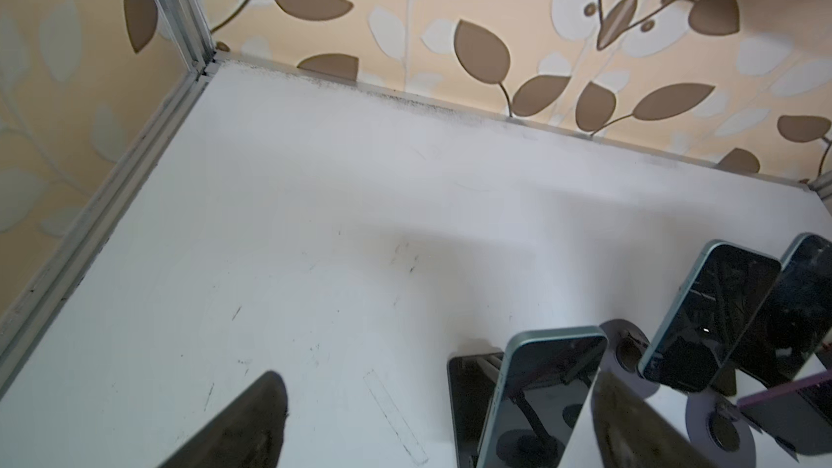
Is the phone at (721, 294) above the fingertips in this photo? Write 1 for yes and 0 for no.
1
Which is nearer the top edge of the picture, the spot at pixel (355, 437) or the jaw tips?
the jaw tips
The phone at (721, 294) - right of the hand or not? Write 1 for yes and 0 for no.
1
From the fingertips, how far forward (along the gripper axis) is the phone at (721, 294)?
approximately 0.168 m
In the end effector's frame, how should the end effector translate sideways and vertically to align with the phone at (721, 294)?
right by 0.256 m / down by 0.117 m
